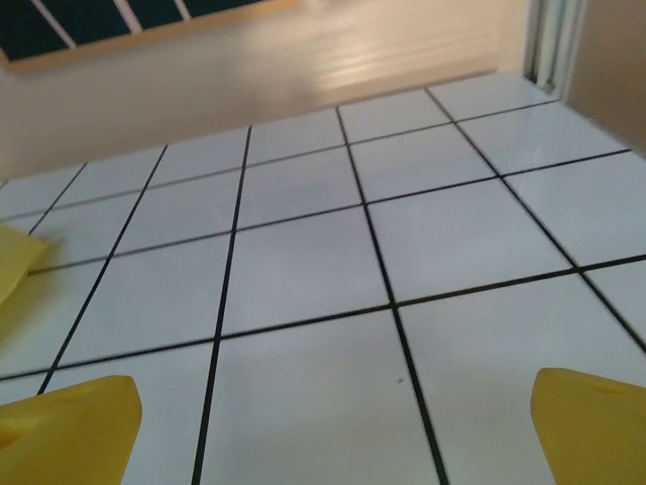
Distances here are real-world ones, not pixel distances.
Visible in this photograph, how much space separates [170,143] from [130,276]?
231mm

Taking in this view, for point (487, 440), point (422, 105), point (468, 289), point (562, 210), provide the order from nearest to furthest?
1. point (487, 440)
2. point (468, 289)
3. point (562, 210)
4. point (422, 105)

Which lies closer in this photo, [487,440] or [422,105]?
[487,440]

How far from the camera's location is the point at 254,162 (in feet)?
1.252

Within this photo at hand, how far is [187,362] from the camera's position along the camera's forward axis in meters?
0.215

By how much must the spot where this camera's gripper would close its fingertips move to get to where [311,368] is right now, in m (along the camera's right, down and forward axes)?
(-0.008, 0.026, 0.104)

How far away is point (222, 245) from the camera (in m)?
0.290

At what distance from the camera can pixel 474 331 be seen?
0.195m

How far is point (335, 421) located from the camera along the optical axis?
0.174 m

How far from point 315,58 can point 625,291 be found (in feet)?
1.227

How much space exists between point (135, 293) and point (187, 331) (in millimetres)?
61

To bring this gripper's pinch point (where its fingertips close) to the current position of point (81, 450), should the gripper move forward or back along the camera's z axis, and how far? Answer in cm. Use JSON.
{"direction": "back", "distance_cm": 1.8}

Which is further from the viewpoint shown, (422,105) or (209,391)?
(422,105)

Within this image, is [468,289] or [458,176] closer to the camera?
[468,289]

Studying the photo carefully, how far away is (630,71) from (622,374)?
0.318m

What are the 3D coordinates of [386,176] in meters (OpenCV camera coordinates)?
(0.051, -0.056, 0.319)

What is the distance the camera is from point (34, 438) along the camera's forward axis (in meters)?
0.066

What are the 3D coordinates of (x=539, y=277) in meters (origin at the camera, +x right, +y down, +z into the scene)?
(0.117, 0.016, 0.213)

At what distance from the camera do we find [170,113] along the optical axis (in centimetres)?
46.6

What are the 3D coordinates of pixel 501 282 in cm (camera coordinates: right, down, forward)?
(9.7, 1.9, 21.6)

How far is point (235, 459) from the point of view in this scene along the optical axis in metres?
0.170

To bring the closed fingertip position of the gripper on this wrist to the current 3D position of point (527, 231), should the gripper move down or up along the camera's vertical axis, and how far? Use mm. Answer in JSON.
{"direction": "up", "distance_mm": 43}

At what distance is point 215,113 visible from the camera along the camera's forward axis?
469 mm

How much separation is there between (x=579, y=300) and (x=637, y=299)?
0.025m

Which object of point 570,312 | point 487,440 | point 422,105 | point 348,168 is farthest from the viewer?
point 422,105

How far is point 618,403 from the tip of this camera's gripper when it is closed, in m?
0.056

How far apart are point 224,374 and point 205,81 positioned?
0.360 metres
